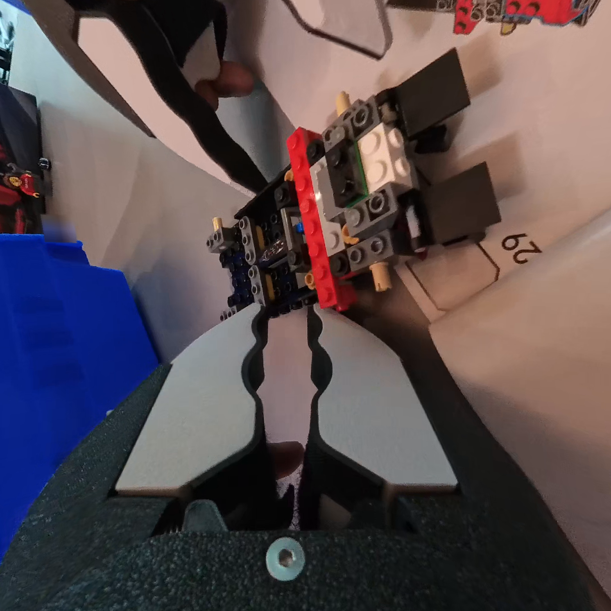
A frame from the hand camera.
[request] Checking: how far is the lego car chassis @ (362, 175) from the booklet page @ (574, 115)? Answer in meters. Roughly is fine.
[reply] 0.06 m
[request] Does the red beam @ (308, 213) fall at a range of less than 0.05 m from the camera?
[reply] no
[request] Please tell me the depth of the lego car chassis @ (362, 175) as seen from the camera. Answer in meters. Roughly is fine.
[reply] 0.09 m
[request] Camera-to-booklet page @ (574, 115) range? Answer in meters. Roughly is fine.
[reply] 0.09 m
